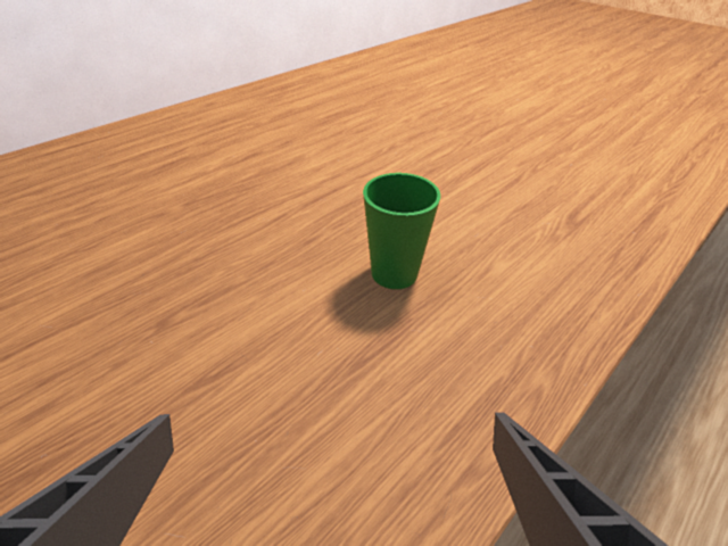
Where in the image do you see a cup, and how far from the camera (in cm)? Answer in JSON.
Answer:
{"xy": [398, 231], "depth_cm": 36.3}

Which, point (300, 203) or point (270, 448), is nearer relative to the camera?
point (270, 448)

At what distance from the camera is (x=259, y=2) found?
2.451ft

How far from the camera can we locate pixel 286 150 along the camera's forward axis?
2.032 ft

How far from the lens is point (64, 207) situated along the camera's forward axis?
1.671 ft

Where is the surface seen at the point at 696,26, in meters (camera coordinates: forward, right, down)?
(1.155, 0.875, -0.648)

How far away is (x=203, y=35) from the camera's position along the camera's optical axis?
0.707 meters

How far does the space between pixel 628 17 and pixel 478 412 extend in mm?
1361

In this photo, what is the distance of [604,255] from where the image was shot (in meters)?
0.464

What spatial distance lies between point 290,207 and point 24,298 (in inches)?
10.72

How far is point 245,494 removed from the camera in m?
0.283

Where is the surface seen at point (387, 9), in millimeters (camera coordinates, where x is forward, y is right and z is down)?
(955, 51, -572)

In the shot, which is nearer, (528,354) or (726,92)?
(528,354)

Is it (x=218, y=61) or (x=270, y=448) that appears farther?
(x=218, y=61)

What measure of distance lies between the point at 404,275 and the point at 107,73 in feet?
1.819

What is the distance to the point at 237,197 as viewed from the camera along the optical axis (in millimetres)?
531

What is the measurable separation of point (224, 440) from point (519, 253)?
1.100 feet

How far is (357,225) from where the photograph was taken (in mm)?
494
